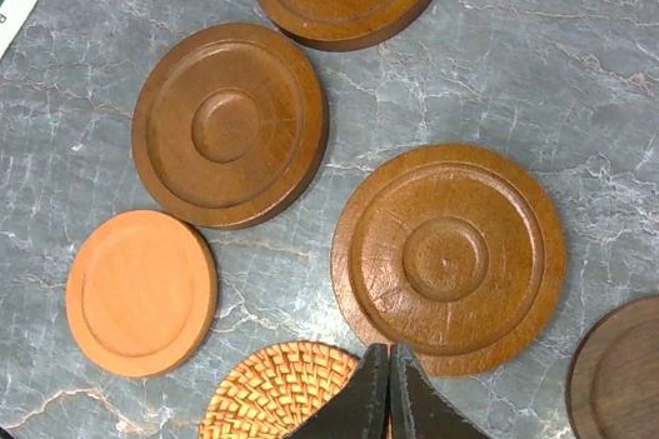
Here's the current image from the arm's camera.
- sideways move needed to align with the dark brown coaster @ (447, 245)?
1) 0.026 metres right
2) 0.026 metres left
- 1)
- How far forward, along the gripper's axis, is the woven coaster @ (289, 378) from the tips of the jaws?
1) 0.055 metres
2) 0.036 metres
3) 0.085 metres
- 1)
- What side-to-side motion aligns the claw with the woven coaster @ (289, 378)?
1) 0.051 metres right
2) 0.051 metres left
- 2)
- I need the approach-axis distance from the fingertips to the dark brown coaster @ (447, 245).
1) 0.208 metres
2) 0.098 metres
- 2)
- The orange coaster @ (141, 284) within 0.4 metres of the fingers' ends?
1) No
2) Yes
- 2)
